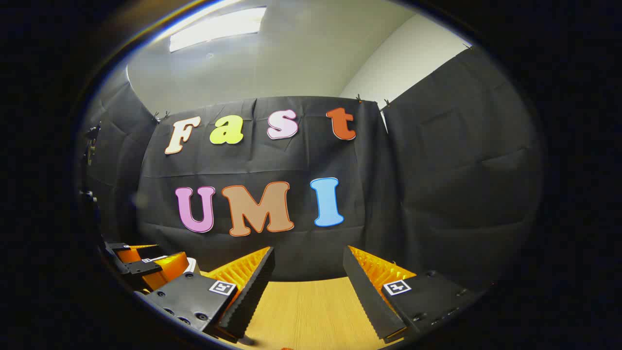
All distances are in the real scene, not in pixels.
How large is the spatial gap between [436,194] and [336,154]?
1.921ft

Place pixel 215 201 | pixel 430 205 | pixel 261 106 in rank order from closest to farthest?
pixel 430 205, pixel 215 201, pixel 261 106

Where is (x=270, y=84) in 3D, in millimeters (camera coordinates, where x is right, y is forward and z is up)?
(-461, 1649, 1584)

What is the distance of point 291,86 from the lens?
5.706 ft

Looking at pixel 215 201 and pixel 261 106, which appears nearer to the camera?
pixel 215 201

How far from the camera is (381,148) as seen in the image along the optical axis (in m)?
0.860

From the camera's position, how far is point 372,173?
2.708 feet

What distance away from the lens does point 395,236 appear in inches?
30.43

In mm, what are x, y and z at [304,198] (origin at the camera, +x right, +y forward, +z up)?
(-2, 791, -43)

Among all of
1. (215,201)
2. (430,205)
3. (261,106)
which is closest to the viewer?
(430,205)

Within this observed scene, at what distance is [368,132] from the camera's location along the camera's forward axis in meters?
0.865

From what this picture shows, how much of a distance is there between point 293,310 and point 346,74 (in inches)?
99.90

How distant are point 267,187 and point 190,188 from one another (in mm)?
462

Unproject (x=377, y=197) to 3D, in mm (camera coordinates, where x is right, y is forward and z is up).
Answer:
(391, 805, -44)

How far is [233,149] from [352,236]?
0.833 m

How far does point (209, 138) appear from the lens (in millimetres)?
804

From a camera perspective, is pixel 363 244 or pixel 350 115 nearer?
pixel 363 244

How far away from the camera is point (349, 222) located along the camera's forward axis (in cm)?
77.8

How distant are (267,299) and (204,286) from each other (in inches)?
26.86

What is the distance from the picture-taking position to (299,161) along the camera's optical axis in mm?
821

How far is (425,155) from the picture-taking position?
635 mm

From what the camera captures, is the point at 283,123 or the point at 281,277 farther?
the point at 283,123

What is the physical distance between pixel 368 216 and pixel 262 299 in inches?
27.53
